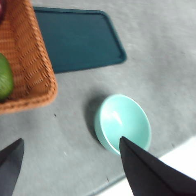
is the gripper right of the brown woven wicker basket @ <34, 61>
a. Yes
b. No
a

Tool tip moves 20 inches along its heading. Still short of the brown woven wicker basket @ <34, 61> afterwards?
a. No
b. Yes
a

